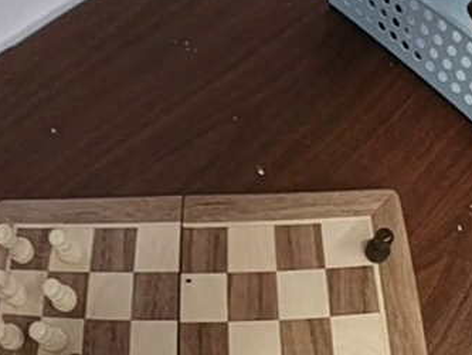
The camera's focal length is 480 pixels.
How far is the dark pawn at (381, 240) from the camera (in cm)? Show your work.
Real span ≈ 2.3 cm
Endpoints: (371, 261), (388, 228)
Apparent span = √((388 − 371)² + (261 − 228)²) = 37 px
Depth = focal length × real span ÷ apparent span = 480 × 2.3 ÷ 37 = 29.8 cm
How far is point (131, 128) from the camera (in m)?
0.372
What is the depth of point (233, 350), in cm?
25.2
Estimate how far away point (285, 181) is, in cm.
34.6
